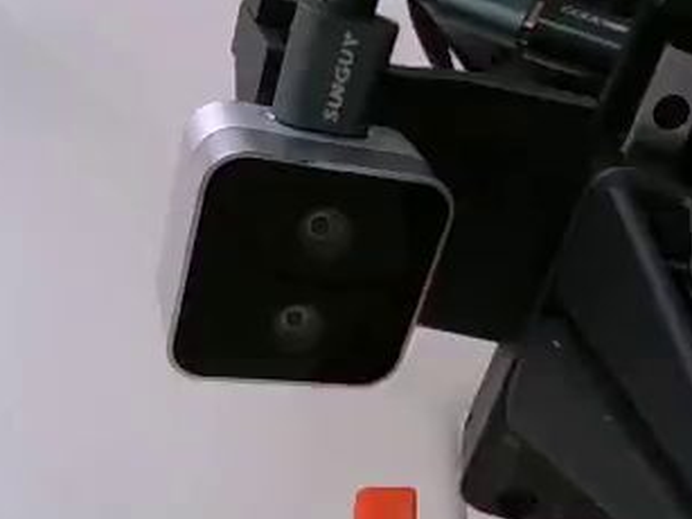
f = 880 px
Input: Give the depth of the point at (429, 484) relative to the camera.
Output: ~941mm.
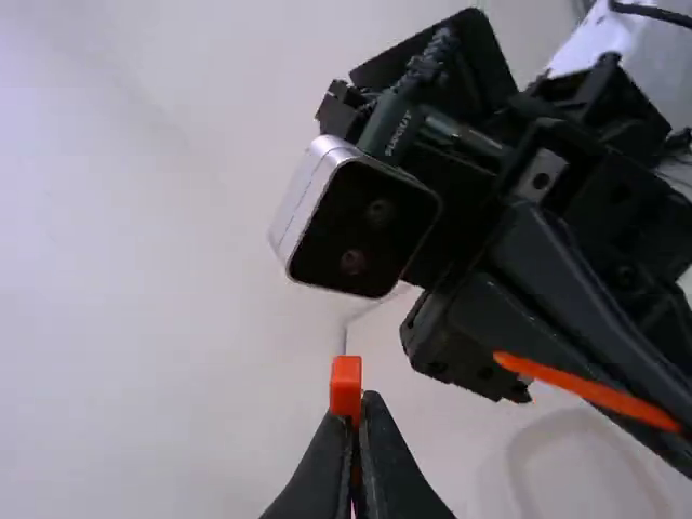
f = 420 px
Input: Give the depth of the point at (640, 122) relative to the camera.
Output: ~220mm.
